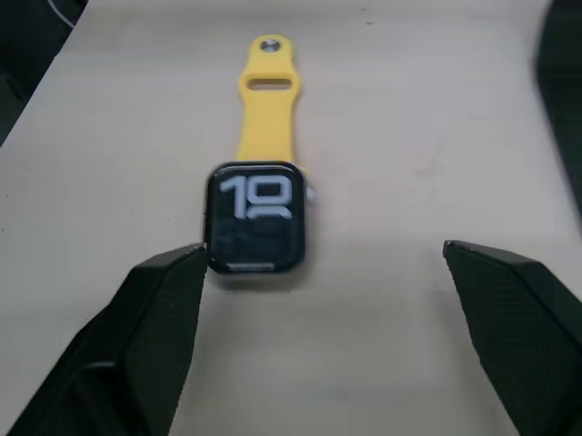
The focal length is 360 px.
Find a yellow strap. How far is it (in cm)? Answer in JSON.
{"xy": [267, 124], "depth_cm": 14.5}
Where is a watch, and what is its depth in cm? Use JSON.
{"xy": [255, 193], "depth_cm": 11.2}
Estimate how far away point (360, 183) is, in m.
0.14
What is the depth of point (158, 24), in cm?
19.9
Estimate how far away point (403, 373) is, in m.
0.10
